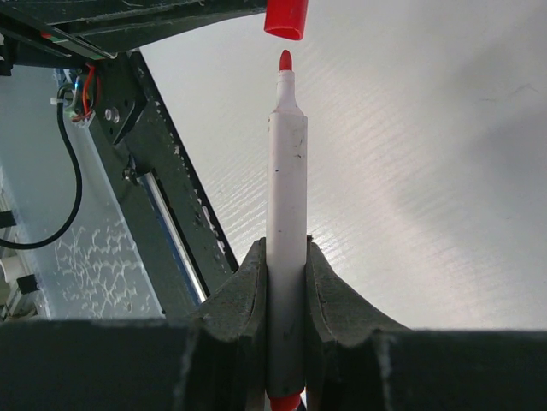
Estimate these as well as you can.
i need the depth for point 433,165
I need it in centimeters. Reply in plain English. Point 433,165 is at a depth of 16.0 centimeters.
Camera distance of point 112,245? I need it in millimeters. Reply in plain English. In this image, the depth of point 112,245 is roughly 398 millimeters.
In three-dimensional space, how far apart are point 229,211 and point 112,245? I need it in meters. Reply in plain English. The direct distance between point 229,211 and point 112,245 works out to 0.198 meters.
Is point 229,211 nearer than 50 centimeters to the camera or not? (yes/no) Yes
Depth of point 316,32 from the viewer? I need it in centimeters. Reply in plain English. The camera sees point 316,32 at a depth of 18.8 centimeters.
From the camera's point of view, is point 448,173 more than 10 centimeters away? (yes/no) Yes
